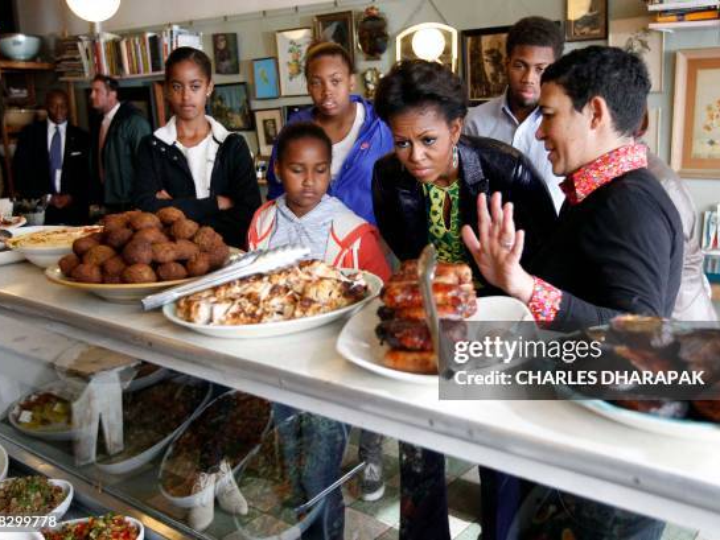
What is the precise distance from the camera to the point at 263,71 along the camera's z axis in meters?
5.88

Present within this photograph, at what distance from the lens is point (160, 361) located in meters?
1.44

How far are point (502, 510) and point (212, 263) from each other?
0.87m

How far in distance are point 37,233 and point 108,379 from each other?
0.61m

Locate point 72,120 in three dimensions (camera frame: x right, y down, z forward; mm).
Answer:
(-3277, -1698, 7635)

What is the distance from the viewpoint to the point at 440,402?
101cm

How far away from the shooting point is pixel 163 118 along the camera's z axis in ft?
22.2

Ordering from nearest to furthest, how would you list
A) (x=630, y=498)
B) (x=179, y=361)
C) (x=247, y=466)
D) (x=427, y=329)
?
(x=630, y=498) < (x=427, y=329) < (x=179, y=361) < (x=247, y=466)

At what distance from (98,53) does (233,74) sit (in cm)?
180

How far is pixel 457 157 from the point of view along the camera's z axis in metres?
2.17

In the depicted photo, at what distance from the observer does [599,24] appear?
4.20 m

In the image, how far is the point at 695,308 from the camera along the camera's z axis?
7.57ft

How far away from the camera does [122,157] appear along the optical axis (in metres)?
5.52

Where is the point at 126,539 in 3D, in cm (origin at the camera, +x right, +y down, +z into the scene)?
(-65, 75, 186)

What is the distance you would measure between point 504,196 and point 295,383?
4.16ft

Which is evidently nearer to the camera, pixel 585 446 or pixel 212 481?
pixel 585 446

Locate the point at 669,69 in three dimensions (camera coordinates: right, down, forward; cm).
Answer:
(191, -124, 412)

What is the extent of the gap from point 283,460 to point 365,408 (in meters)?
0.74

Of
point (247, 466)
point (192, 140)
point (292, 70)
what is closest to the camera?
point (247, 466)

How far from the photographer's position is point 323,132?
8.08ft

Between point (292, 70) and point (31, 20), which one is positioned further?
point (31, 20)

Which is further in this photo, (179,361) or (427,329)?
(179,361)

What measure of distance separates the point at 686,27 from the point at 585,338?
3.57 metres
